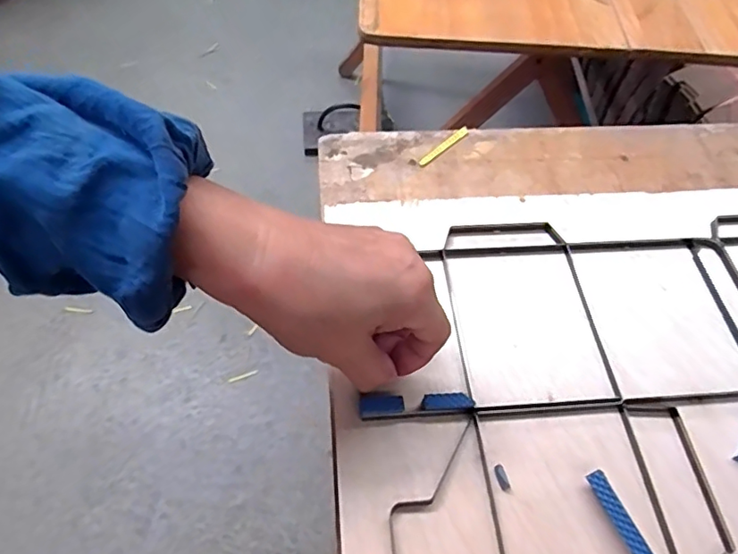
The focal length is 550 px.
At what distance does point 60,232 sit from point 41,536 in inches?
39.80

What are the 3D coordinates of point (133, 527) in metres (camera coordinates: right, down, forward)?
(-0.424, 0.451, 0.989)

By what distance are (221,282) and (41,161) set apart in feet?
0.262

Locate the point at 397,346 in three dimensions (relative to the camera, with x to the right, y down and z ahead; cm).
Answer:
(1.6, 3.9, 31.3)

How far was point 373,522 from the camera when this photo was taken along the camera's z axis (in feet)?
0.935

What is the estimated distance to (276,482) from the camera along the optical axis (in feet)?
3.418

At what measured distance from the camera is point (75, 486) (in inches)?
40.07

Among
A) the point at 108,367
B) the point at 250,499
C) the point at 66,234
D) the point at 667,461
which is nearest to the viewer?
the point at 66,234

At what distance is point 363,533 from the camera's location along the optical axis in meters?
0.283

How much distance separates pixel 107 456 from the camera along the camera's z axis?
41.53 inches

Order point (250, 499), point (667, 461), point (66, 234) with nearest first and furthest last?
point (66, 234)
point (667, 461)
point (250, 499)

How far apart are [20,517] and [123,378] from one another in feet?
0.975

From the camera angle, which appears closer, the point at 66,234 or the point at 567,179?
the point at 66,234

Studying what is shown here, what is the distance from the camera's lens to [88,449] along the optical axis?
1.064 meters

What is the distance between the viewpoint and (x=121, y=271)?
217 mm

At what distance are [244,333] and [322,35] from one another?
113.6cm

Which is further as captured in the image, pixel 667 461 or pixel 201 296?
pixel 201 296

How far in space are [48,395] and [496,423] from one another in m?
1.098

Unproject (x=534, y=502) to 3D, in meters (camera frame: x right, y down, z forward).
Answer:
(0.088, 0.120, 0.292)

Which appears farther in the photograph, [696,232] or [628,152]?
[628,152]

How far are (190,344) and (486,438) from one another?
98.4 centimetres

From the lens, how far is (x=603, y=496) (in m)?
0.285

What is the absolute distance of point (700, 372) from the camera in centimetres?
33.7
